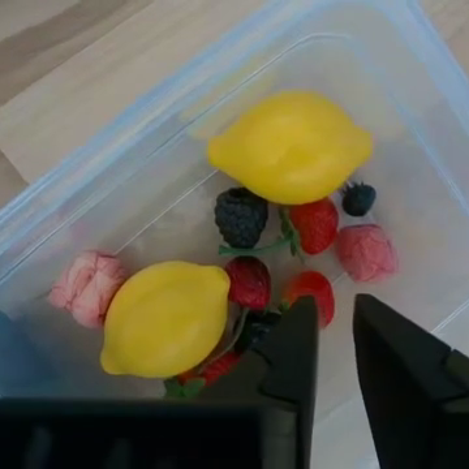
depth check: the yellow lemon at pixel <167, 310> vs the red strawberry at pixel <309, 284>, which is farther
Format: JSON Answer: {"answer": "red strawberry"}
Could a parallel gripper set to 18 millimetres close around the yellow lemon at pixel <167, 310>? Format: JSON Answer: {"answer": false}
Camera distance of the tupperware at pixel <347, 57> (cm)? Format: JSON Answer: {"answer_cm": 19.1}
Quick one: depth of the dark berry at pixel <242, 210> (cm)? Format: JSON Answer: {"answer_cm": 17.4}
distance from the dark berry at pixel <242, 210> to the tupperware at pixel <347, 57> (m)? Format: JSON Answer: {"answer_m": 0.086}
